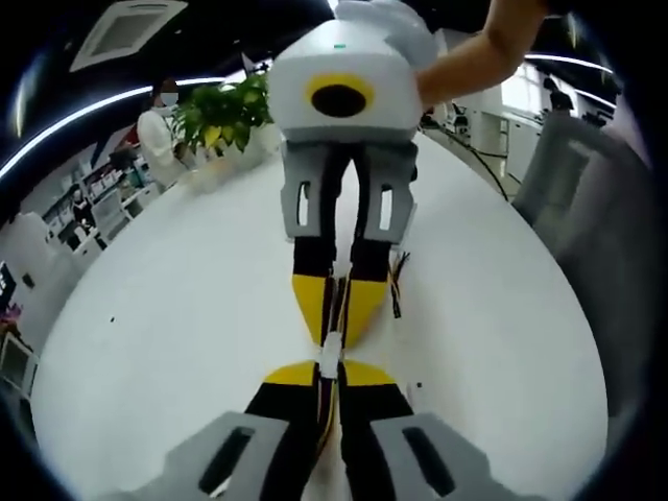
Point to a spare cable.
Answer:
(395, 289)

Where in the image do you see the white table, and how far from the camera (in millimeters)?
[177, 313], 195 millimeters

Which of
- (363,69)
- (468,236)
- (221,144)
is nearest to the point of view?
(363,69)

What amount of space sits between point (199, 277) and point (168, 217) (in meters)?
0.402

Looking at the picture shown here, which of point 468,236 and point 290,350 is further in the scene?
point 468,236

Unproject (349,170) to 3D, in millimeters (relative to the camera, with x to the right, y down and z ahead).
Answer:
(31, -168, 400)

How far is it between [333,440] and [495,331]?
131mm

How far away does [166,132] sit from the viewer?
92.7 cm

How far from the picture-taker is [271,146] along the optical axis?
1.897 feet

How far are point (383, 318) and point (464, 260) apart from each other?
0.325 feet

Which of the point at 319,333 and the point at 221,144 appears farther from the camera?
the point at 221,144

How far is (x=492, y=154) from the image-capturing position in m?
2.407

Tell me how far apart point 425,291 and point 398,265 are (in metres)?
0.035

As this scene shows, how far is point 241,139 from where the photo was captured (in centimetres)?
49.3

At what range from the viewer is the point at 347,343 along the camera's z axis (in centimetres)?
12.9

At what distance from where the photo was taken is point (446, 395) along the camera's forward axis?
0.101m

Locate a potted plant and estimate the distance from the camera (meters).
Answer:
[219, 115], 0.438 meters

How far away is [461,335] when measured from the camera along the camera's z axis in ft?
0.421

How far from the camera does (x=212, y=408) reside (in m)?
0.115

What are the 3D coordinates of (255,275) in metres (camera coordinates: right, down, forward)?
(-0.081, 0.018, 0.220)
